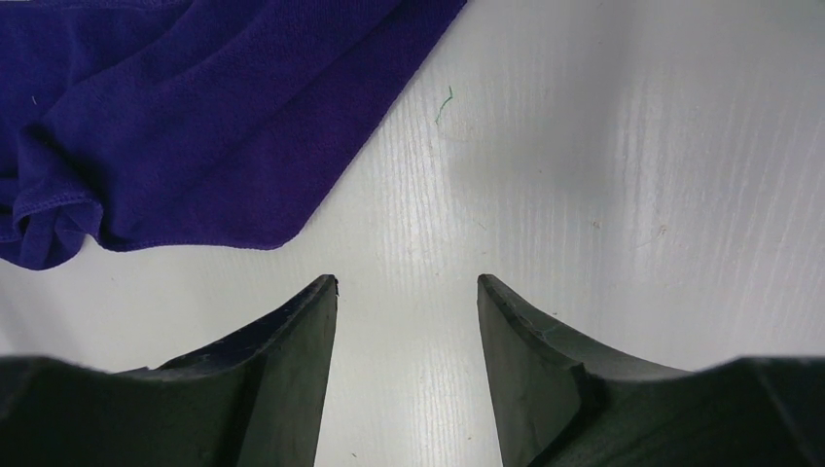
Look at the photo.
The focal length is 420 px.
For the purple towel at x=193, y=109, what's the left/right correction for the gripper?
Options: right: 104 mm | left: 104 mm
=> left: 104 mm
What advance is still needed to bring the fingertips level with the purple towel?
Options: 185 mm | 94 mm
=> 94 mm
